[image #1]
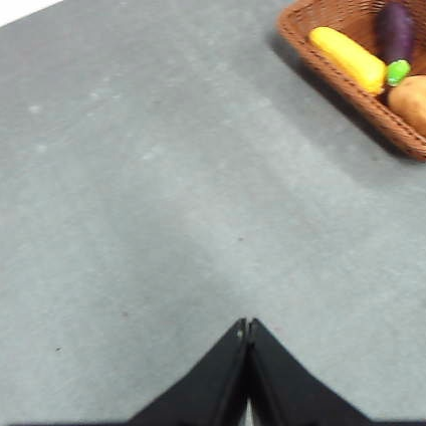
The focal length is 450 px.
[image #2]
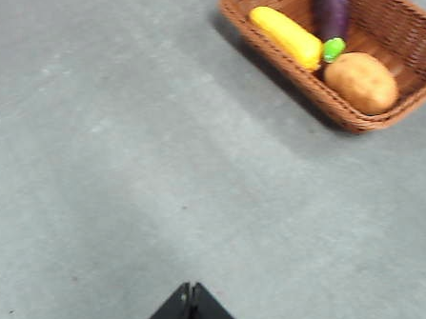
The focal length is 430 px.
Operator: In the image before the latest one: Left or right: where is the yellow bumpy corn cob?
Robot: Right.
